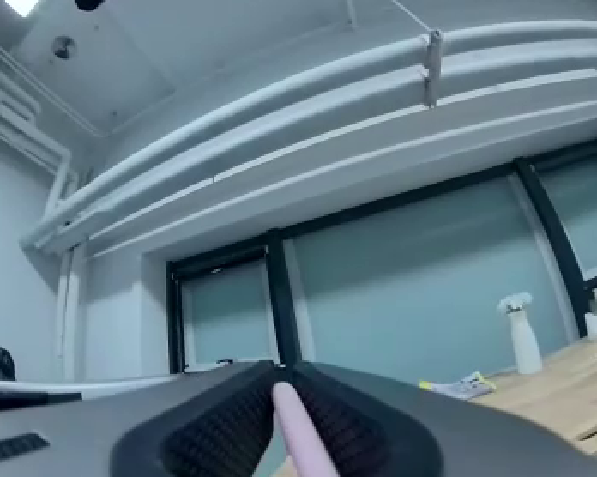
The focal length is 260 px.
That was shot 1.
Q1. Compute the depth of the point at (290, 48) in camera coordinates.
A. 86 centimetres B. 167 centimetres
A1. B.

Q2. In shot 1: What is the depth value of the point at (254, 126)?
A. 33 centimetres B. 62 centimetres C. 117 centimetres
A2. C.

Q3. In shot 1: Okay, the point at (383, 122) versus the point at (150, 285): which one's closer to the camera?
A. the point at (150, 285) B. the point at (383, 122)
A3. B.

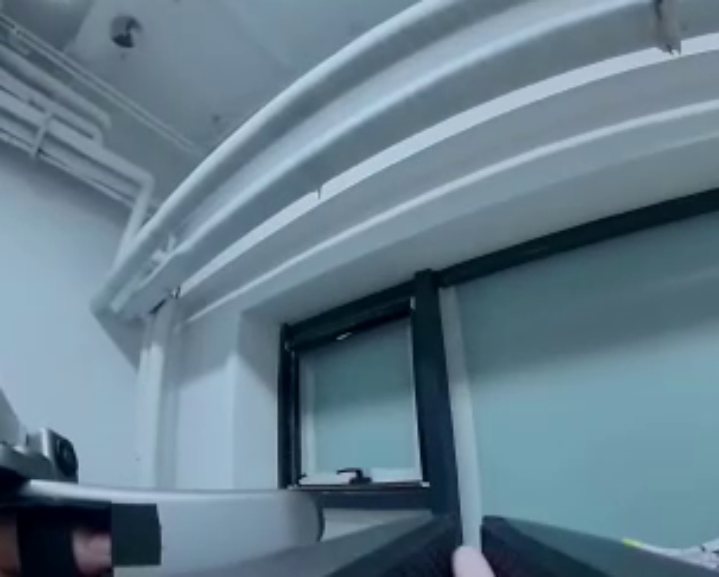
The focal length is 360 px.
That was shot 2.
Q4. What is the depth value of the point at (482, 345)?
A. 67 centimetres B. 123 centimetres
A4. B.

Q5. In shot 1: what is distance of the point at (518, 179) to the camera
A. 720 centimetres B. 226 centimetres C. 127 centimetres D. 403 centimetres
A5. C.

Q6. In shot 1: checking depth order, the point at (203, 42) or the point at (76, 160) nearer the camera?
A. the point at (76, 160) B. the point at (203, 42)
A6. B.

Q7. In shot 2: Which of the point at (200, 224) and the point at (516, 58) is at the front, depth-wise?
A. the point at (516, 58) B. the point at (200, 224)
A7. A.

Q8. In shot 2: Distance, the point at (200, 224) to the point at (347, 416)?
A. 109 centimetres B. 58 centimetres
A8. A.

